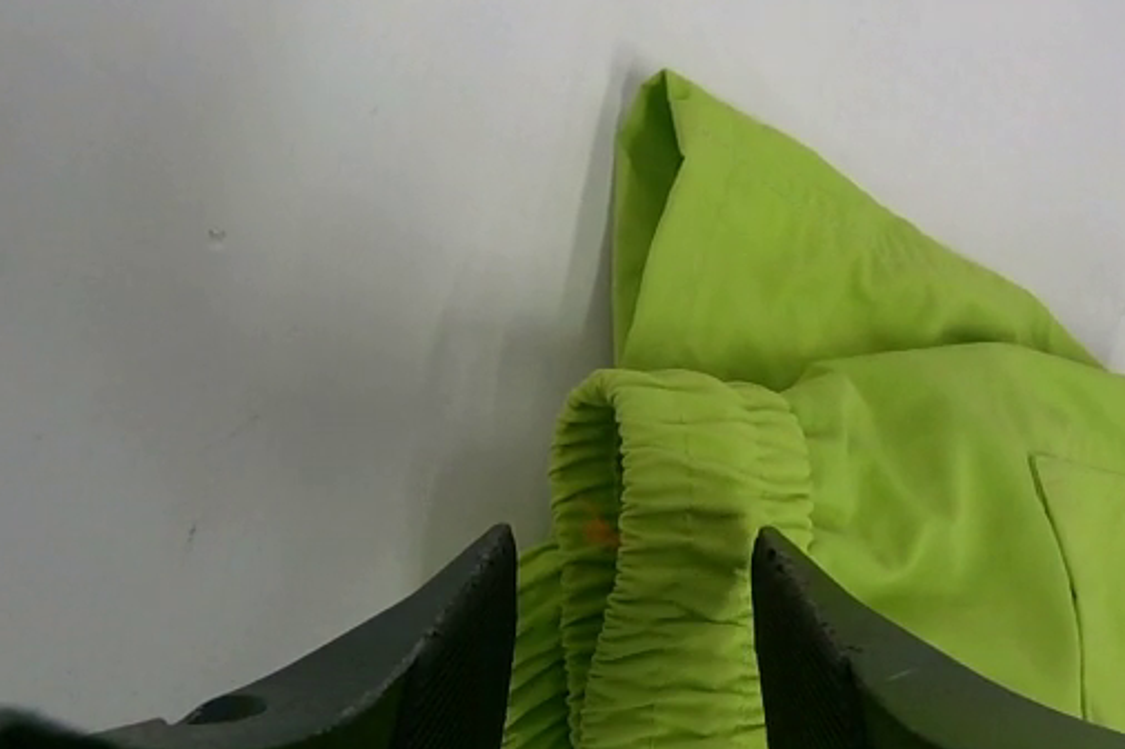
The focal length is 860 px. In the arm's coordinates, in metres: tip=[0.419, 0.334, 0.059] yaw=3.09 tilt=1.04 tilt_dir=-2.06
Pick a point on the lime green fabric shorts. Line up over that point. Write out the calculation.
Lime green fabric shorts: pixel (912, 414)
Spot straight below the gripper: (503, 559)
Error right in the image ≈ 0.178 m
Error up in the image ≈ 0.041 m
Image right, in the arm's axes = (cos(yaw), sin(yaw)) = (cos(3.09), sin(3.09)) = (-0.999, 0.052)
Image up, in the arm's axes = (-sin(yaw), cos(yaw)) = (-0.052, -0.999)
Move = error right · image right + error up · image up = 0.178 · (-0.999, 0.052) + 0.041 · (-0.052, -0.999) = (-0.180, -0.032) m
New position = tip + move = (0.419, 0.334) + (-0.180, -0.032) = (0.239, 0.302) m
Length of the move = √((-0.180)² + (-0.032)²) = 0.183 m
Lined up before the move (within 0.02 m)? 0.183 ≥ 0.02, so no
